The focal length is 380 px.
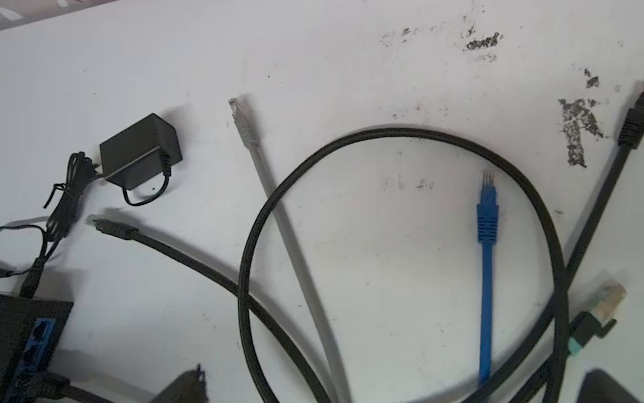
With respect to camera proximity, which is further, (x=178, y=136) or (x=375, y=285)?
(x=178, y=136)

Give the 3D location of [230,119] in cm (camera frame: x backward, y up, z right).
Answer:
(-32.9, 6.5, -7.2)

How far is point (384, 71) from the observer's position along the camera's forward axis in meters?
0.287

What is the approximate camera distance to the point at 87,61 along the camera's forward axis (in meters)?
0.423

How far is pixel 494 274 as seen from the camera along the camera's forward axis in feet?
0.702

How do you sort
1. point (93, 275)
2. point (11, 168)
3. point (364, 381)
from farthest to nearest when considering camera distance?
point (11, 168) > point (93, 275) > point (364, 381)

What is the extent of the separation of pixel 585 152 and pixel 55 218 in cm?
39.2

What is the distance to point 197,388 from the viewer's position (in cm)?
10.1

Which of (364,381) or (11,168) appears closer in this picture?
(364,381)

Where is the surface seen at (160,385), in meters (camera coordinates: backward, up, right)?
(-0.278, -0.109, -0.100)

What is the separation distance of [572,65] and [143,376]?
0.350 m

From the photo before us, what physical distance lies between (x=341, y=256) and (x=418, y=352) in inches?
2.88

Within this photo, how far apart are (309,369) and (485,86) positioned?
8.22 inches

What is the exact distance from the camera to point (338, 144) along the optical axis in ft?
0.913

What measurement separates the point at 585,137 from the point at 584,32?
0.256 ft

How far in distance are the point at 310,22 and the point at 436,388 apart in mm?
283

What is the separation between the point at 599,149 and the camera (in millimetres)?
209

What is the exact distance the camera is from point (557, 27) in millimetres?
242

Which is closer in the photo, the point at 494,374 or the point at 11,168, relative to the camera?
the point at 494,374

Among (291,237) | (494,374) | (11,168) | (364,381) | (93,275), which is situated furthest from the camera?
(11,168)

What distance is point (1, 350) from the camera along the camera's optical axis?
0.988ft

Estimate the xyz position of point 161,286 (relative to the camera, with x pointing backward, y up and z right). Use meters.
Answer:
(-0.302, -0.055, -0.110)

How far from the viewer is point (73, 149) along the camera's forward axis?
0.387 metres
